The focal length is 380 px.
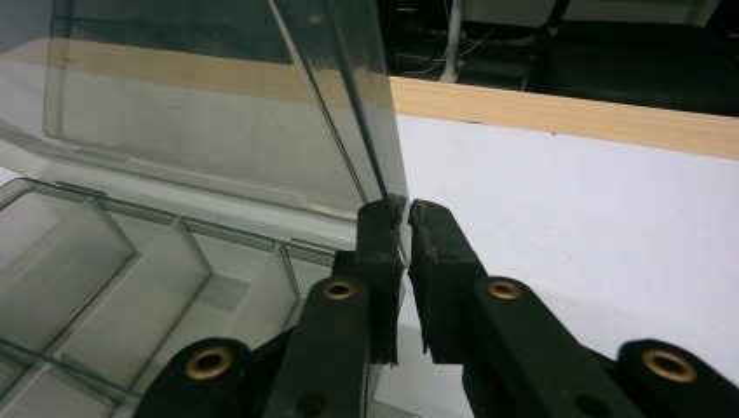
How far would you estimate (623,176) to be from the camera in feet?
0.729

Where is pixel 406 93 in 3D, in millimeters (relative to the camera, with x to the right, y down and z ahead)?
(35, -105, 345)

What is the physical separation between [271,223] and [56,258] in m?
0.098

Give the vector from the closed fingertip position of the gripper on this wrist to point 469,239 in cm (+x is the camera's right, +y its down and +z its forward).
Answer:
(4.4, 1.0, 8.5)

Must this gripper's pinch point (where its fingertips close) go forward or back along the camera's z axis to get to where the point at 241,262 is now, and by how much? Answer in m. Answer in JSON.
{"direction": "forward", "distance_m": 0.059}

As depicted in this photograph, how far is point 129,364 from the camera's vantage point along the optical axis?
148mm

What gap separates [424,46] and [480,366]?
6.041ft

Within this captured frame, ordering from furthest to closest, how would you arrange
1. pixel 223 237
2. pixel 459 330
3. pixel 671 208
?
pixel 671 208 > pixel 223 237 > pixel 459 330

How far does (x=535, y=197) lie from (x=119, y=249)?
0.736ft

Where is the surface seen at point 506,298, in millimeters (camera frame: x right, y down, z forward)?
(24, 16, 66)

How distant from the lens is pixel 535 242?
19.3 cm

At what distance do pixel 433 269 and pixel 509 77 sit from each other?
5.540 feet

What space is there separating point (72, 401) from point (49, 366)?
18mm

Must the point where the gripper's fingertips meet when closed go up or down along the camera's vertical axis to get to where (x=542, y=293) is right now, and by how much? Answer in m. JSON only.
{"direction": "down", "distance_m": 0.033}

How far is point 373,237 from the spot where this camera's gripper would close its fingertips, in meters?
0.030

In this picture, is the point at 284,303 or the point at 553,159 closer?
the point at 284,303

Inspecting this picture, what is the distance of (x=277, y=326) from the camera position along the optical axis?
15.7 cm

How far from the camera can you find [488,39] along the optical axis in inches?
65.66

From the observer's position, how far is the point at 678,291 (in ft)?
0.559

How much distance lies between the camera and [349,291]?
69mm

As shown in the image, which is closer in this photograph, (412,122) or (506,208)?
(506,208)

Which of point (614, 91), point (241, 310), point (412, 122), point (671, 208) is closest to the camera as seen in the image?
point (241, 310)

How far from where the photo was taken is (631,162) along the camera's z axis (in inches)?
9.01

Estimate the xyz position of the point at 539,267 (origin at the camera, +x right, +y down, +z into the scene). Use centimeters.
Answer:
(8.3, 2.9, 18.3)

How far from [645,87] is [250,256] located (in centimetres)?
82.9

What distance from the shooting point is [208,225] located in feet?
0.518

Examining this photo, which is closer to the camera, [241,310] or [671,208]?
[241,310]
